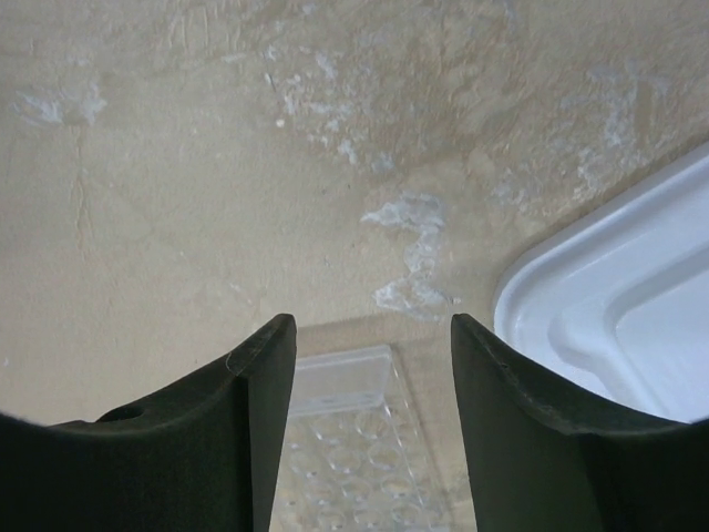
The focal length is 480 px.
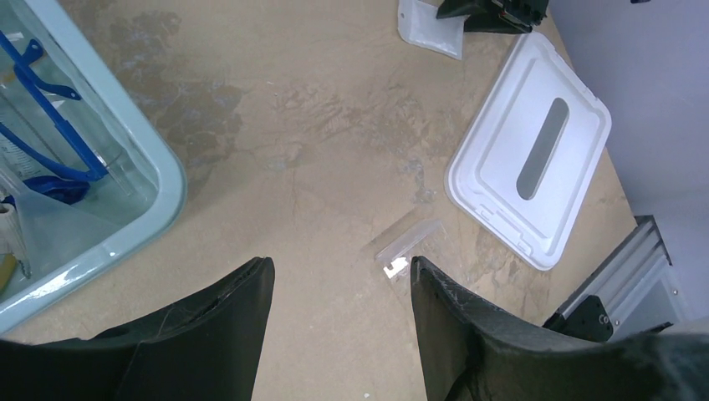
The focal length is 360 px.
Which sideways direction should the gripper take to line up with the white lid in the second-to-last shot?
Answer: right
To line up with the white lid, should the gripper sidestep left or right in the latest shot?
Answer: right
